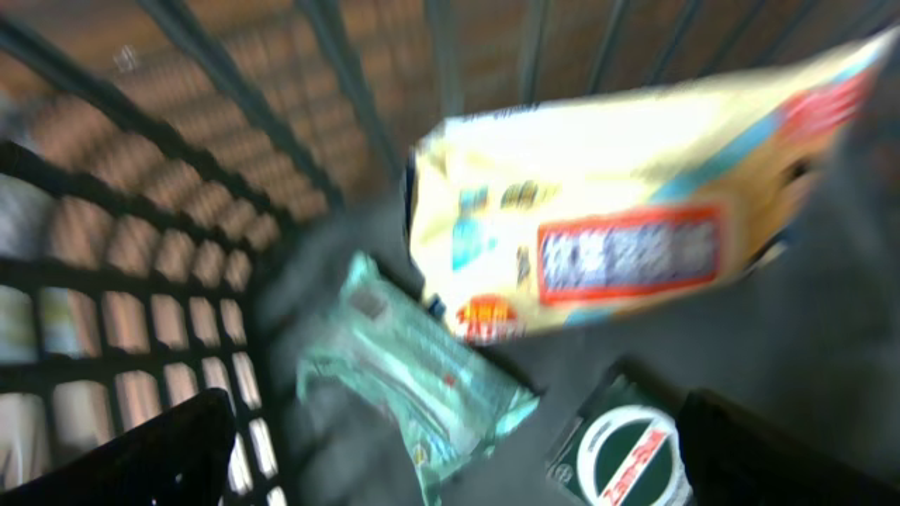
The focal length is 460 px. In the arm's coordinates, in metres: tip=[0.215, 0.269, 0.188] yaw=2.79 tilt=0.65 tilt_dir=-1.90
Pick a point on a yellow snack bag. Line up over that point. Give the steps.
Yellow snack bag: at (601, 203)
Where the gripper would land: (455, 374)
Gap right in the picture ≈ 0.070 m
Gap up in the picture ≈ 0.083 m
Picture right, in the arm's axes = (cos(yaw), sin(yaw)) = (cos(2.79), sin(2.79)) = (-0.939, 0.344)
Picture up, in the arm's axes = (-sin(yaw), cos(yaw)) = (-0.344, -0.939)
Move = gap right · picture right + gap up · picture up = 0.070 · (-0.939, 0.344) + 0.083 · (-0.344, -0.939) = (-0.094, -0.054) m
New position = tip + move = (0.215, 0.269) + (-0.094, -0.054) = (0.121, 0.215) m
Length of the move = √((-0.094)² + (-0.054)²) = 0.108 m
Lined up already (within 0.02 m)? 0.108 ≥ 0.02, so no
